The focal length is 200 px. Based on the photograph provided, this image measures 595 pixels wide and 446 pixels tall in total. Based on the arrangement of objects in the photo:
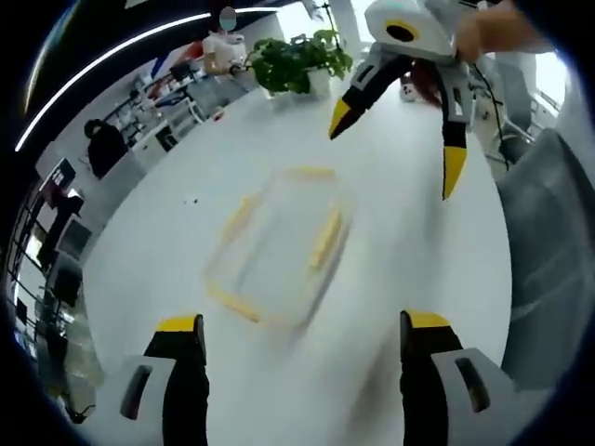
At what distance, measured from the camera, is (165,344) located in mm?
61

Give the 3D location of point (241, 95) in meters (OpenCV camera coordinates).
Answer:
(-0.442, -0.930, 1.160)

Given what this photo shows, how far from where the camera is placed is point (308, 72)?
525 mm

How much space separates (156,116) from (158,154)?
1405 mm

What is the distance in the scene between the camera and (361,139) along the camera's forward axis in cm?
38.4

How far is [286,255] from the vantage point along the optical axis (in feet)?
0.836

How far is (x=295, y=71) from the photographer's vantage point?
0.517m

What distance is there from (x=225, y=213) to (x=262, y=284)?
16.6 centimetres

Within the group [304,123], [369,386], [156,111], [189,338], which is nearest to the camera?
[189,338]

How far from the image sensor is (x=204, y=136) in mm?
699

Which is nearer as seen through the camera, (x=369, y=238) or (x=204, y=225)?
(x=369, y=238)

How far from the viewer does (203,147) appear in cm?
61.1

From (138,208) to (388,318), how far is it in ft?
2.379

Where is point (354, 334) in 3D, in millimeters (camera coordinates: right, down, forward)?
(54, 114, 175)

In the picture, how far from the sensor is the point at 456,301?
6.28 inches

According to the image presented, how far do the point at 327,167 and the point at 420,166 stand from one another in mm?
172

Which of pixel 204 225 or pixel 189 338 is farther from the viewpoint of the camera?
pixel 204 225
